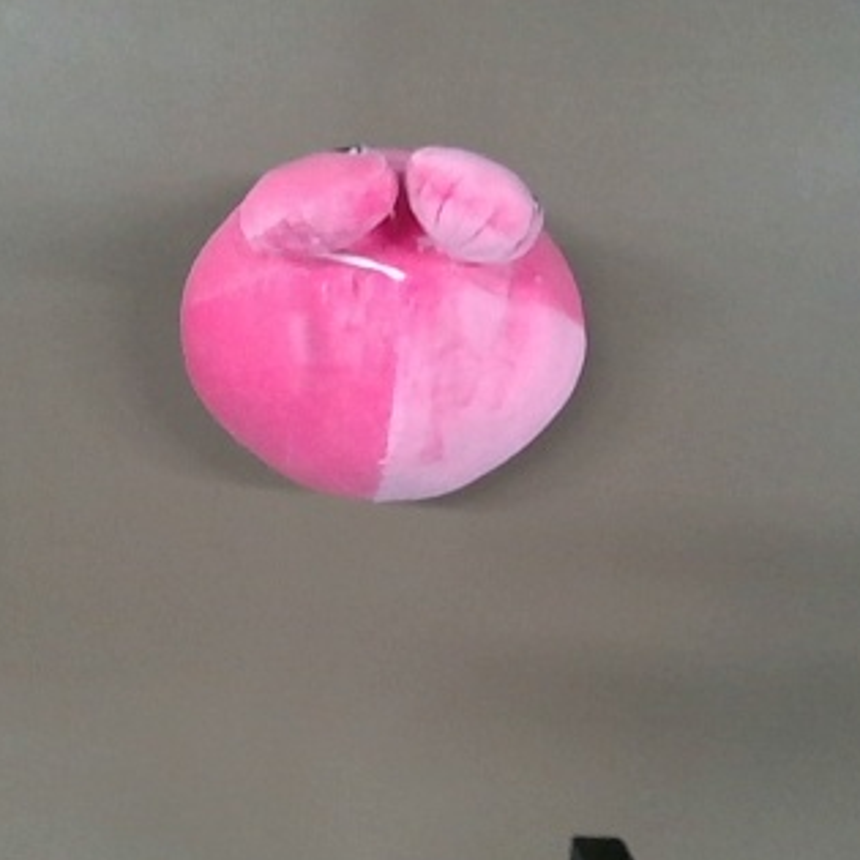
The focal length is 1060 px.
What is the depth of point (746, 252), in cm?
54.8
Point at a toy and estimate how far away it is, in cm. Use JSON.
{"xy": [383, 339], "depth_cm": 43.2}
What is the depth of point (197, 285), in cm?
48.2
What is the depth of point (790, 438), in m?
0.569
